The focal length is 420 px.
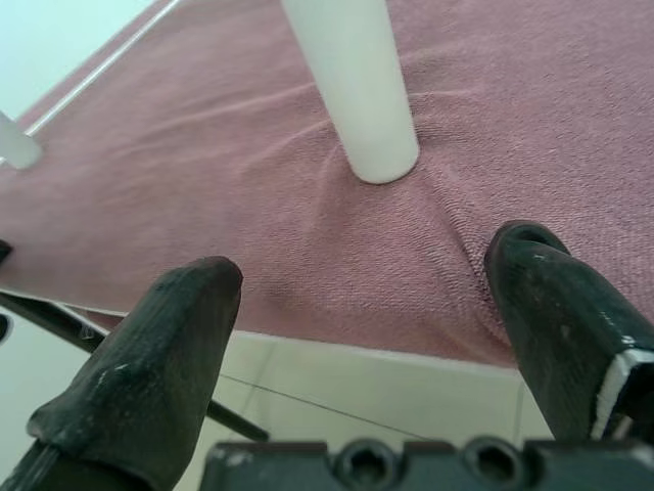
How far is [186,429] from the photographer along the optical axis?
69mm

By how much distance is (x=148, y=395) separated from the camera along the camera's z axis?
0.059 meters

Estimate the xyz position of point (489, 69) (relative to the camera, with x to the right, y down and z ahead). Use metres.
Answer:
(0.065, -0.069, 0.166)

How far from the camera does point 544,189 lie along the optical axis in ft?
0.387

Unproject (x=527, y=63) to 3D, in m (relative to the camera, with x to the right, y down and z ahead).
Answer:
(0.077, -0.068, 0.158)

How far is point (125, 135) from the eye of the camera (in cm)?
31.0

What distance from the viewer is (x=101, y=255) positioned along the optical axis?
0.646 feet

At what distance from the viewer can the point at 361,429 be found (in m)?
0.772

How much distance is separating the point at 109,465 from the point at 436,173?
0.395 ft

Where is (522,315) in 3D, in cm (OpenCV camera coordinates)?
(3.9, 1.5, 8.2)

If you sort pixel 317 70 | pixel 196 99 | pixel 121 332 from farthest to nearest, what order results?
pixel 196 99 → pixel 317 70 → pixel 121 332

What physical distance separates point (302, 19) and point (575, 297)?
0.308 ft

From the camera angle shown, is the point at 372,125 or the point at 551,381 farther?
the point at 372,125

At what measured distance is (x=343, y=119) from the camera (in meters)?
0.133

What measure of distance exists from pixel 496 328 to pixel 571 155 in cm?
6.1

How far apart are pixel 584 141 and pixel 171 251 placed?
153mm

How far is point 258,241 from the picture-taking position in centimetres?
16.2

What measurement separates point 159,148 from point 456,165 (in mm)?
198

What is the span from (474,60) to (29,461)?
0.616 feet

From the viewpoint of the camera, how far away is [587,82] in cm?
13.8

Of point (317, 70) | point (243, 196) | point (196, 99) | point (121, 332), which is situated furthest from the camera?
point (196, 99)

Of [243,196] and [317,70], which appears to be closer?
[317,70]

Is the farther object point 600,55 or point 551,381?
point 600,55
